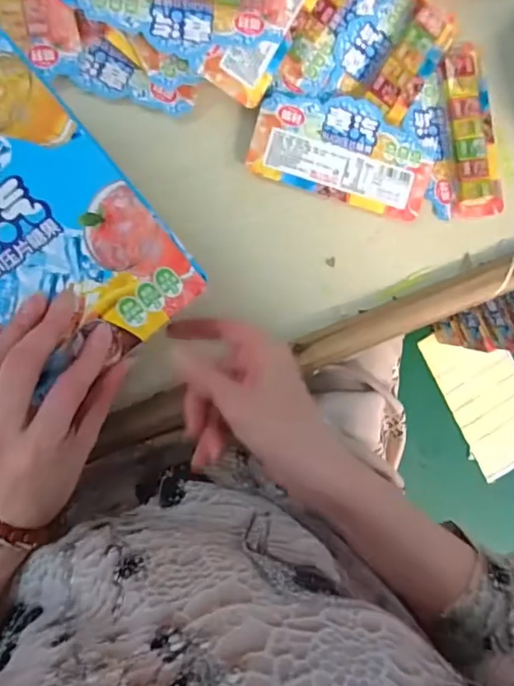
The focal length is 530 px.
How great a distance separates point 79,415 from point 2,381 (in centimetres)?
5.2

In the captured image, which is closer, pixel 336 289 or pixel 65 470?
pixel 65 470

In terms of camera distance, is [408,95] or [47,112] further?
[408,95]

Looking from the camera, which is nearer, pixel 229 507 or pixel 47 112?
pixel 47 112

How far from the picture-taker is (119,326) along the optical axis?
32.3cm

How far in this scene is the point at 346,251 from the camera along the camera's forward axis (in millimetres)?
425

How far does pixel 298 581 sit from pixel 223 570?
35 mm

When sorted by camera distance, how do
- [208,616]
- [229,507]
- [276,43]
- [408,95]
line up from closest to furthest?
[208,616] < [229,507] < [276,43] < [408,95]

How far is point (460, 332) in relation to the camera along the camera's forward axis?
3.274 ft

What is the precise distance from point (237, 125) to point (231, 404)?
0.727ft

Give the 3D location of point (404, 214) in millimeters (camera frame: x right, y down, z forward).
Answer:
(122, -106, 423)

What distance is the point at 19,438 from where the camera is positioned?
28.5cm

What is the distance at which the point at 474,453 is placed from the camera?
1.128 metres

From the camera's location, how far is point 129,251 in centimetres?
31.8

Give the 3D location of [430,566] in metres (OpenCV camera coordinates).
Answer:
(0.099, 0.126, 0.313)

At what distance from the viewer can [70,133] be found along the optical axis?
11.95 inches

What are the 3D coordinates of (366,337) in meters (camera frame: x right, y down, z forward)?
(0.089, -0.006, 0.428)

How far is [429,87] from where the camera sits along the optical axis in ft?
1.386

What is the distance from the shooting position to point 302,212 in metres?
0.417

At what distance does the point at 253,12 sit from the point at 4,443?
324mm

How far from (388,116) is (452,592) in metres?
0.339

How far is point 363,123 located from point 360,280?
12.6cm

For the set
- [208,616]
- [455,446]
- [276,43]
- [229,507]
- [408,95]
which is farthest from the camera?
[455,446]
